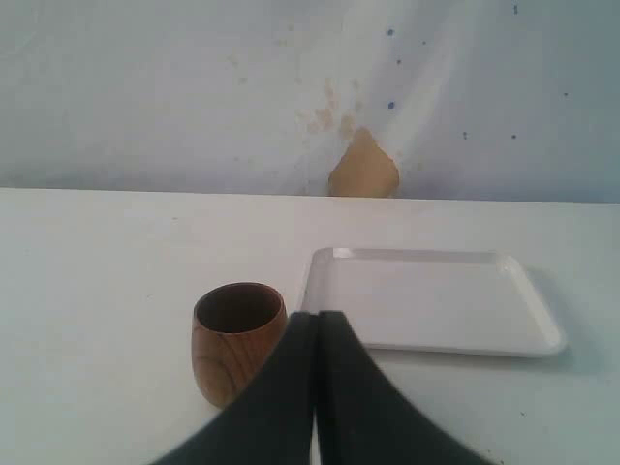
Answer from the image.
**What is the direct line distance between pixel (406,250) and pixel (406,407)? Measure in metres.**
About 0.494m.

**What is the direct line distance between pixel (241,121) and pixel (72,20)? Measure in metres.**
About 0.280m.

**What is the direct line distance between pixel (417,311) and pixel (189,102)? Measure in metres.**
About 0.476m.

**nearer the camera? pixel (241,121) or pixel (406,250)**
Pixel (406,250).

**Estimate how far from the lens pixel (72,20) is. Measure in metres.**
About 0.702m.

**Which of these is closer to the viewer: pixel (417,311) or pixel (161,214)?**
Pixel (417,311).

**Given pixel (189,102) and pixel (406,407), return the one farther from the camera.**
Pixel (189,102).

